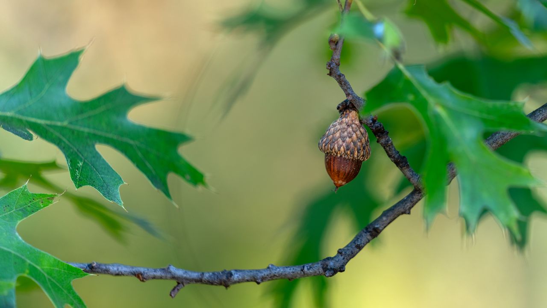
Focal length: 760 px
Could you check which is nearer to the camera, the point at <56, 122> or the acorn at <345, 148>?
It looks like the acorn at <345, 148> is nearer.
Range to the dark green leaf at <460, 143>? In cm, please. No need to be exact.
Depth: 19 cm.
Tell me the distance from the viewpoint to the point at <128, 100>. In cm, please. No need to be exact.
It's roughly 26 cm from the lens.
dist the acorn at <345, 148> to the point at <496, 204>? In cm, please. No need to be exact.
That's roughly 5 cm.
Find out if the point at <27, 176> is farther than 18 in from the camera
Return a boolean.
False
